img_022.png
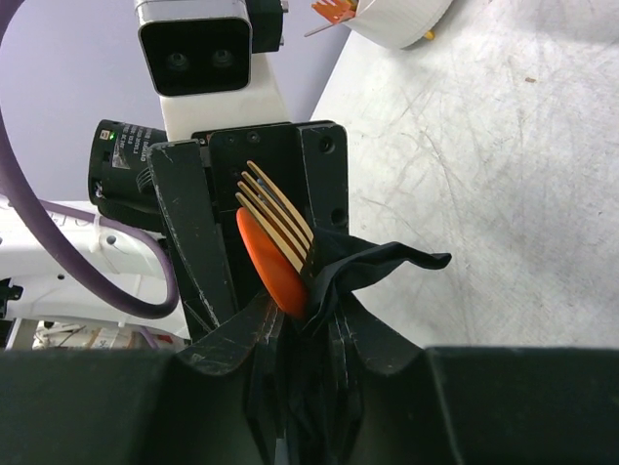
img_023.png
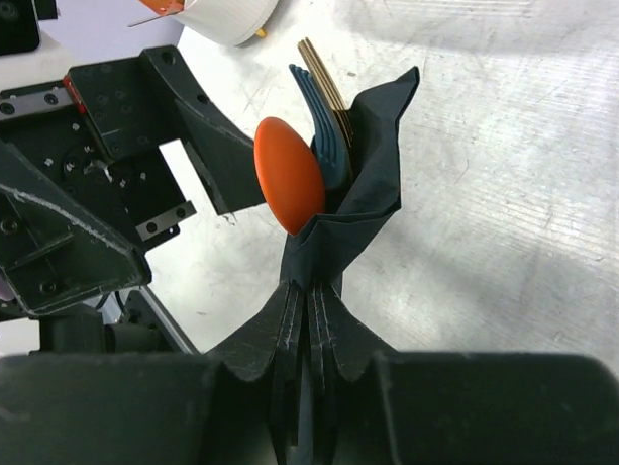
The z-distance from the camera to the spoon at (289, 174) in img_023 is 12.5 centimeters.
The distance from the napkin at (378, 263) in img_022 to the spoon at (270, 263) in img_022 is 3.3 centimeters.
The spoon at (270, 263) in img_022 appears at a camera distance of 11.0 centimeters.
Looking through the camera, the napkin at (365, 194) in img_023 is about 12.3 centimeters away.
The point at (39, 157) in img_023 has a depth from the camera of 19.6 centimeters.
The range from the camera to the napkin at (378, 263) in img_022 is 11.7 centimeters.
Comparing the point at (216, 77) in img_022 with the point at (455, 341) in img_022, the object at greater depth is the point at (455, 341) in img_022.
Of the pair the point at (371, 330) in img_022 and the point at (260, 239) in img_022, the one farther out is the point at (260, 239) in img_022.
